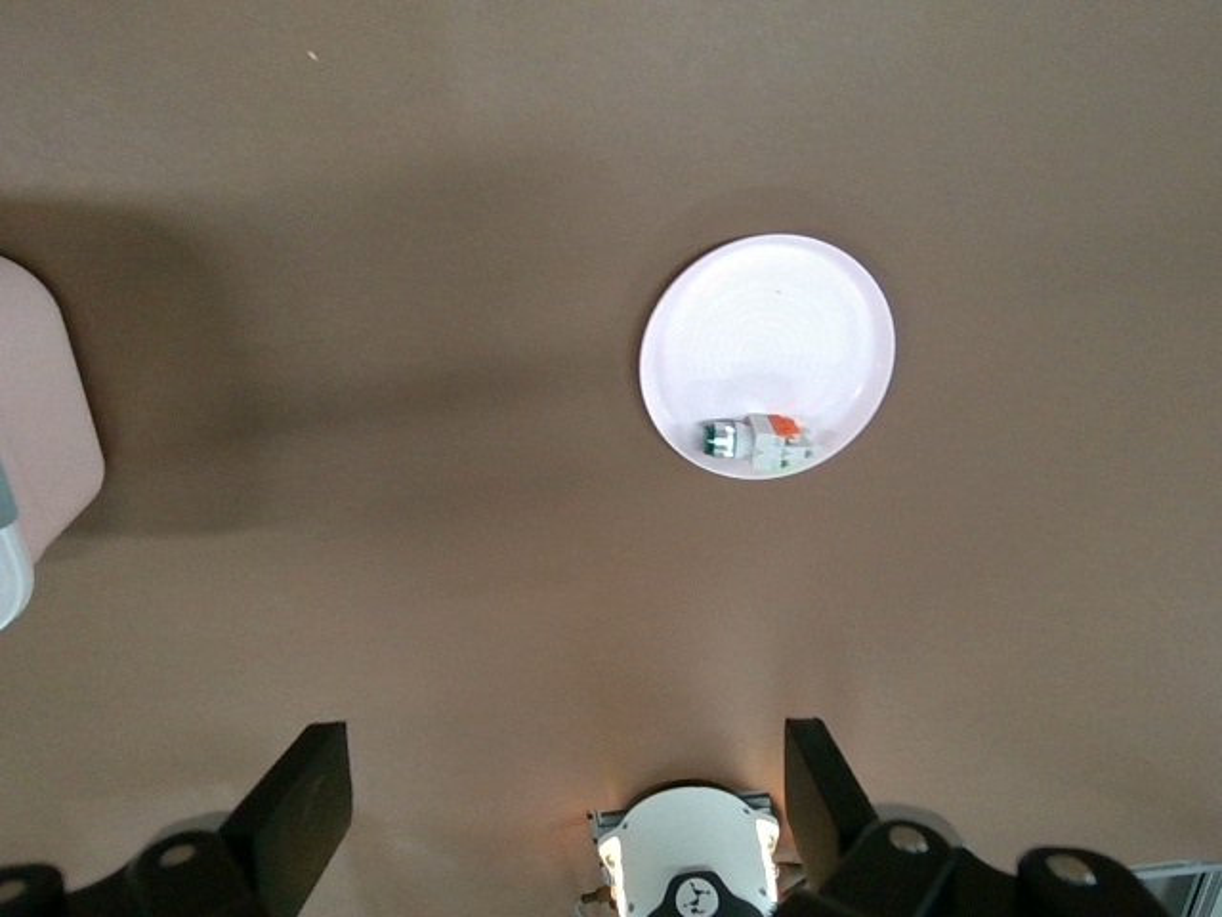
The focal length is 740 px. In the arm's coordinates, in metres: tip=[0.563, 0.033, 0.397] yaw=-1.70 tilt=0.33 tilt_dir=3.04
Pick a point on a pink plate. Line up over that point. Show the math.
Pink plate: pixel (768, 325)
Spot straight below the gripper: (587, 300)
Offset right in the image ≈ 0.131 m
Offset up in the image ≈ -0.019 m
Image right, in the arm's axes = (cos(yaw), sin(yaw)) = (cos(-1.70), sin(-1.70)) = (-0.129, -0.992)
Image up, in the arm's axes = (-sin(yaw), cos(yaw)) = (0.992, -0.129)
Move = offset right × image right + offset up × image up = 0.131 × (-0.129, -0.992) + (-0.019) × (0.992, -0.129) = (-0.036, -0.128) m
New position = tip + move = (0.563, 0.033) + (-0.036, -0.128) = (0.527, -0.095) m
Distance to move = √((-0.036)² + (-0.128)²) = 0.133 m
Already lined up (within 0.02 m)? 0.133 ≥ 0.02, so no
